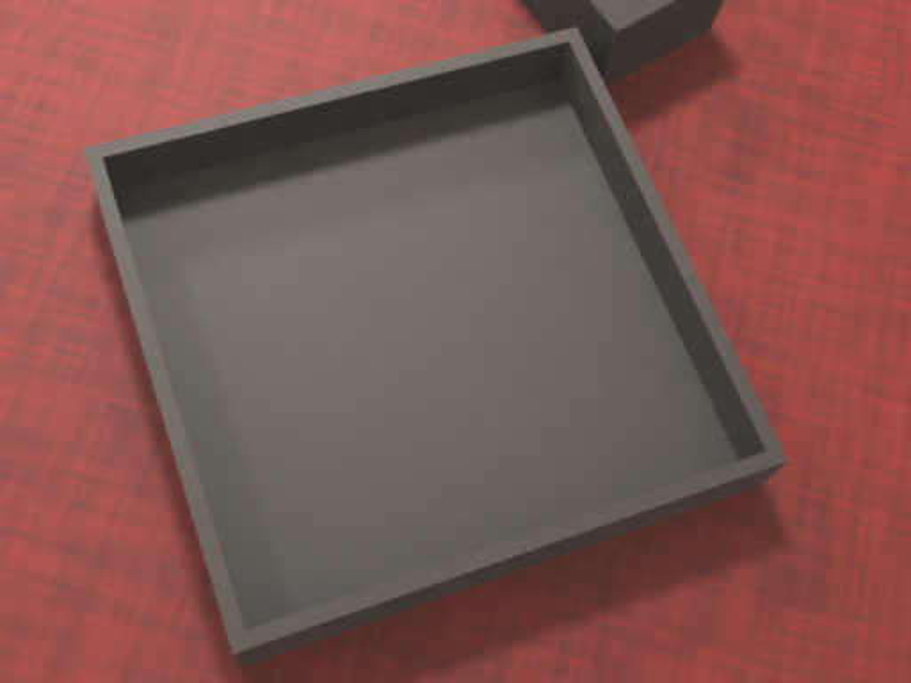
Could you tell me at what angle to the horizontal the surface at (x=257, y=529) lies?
0 degrees
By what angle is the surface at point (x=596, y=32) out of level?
90 degrees
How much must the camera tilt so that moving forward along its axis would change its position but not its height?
66 degrees
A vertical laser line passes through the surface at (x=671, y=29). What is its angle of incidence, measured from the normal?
90 degrees
